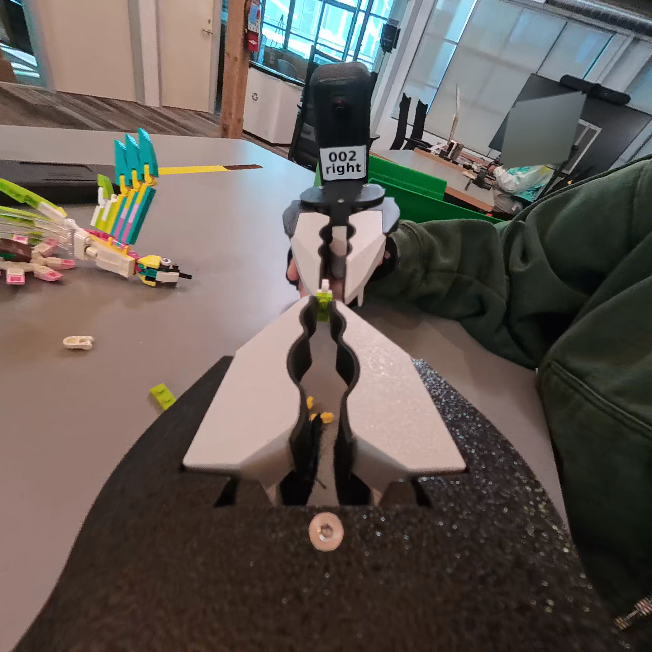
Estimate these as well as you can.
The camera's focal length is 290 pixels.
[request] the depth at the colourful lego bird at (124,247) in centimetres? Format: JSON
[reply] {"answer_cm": 23.1}
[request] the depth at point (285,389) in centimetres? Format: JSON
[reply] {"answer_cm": 8.3}
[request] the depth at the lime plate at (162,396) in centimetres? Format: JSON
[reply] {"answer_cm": 17.4}
